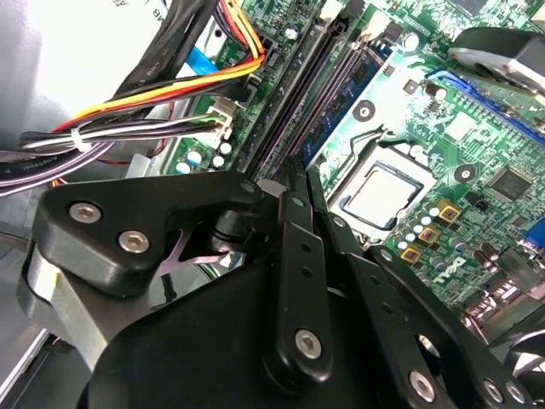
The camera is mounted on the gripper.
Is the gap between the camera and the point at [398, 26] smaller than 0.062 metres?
no
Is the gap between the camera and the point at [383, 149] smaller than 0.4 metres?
yes
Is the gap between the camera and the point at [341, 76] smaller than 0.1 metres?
no
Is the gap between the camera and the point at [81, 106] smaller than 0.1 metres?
no
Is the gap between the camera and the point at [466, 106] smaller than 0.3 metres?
yes
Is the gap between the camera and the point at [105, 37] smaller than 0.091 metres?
no
